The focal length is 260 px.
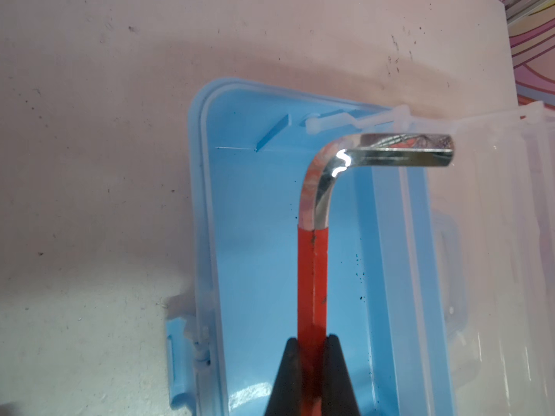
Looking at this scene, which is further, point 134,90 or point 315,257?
point 134,90

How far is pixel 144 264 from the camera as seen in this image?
0.552 feet

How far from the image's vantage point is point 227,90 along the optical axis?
4.82 inches

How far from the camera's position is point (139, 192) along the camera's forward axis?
171 millimetres

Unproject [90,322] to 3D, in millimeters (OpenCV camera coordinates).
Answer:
(-103, 59, 156)

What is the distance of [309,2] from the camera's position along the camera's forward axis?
24.1cm

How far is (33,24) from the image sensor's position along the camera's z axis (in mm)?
160

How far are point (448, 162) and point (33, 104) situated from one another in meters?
0.207

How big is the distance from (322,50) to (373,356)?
0.268 metres

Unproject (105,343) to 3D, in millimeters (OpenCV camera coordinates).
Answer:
(-96, 71, 157)

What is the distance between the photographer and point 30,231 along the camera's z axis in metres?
0.150

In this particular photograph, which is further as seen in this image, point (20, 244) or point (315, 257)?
point (20, 244)

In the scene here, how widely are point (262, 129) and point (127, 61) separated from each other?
9.5 centimetres

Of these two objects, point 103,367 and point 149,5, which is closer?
point 103,367

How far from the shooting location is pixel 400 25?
29.3 cm

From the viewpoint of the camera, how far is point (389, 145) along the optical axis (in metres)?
0.080

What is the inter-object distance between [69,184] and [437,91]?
37.6cm

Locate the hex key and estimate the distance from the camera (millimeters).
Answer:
(314, 268), 85 millimeters
